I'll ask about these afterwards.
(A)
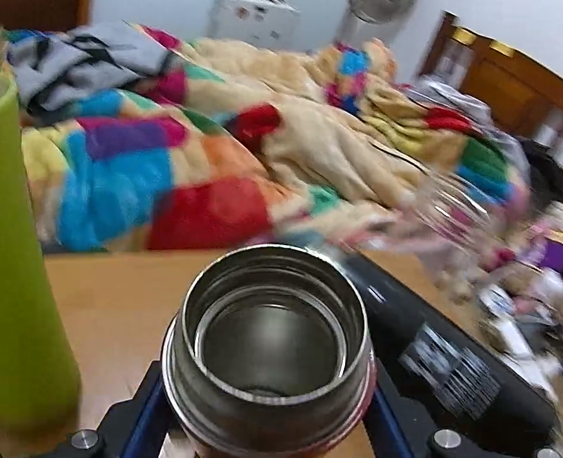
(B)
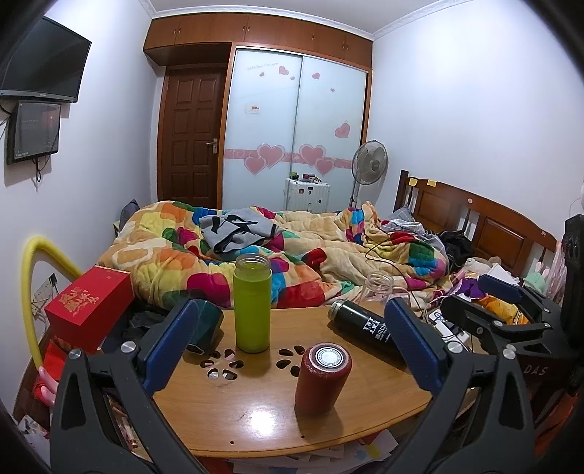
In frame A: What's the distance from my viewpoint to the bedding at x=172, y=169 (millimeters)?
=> about 440 millimeters
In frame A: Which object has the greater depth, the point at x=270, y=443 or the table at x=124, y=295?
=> the table at x=124, y=295
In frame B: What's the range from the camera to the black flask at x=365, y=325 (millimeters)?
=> about 404 millimeters
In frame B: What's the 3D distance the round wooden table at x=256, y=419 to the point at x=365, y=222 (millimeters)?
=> about 1062 millimeters
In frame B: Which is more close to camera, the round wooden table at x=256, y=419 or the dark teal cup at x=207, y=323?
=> the round wooden table
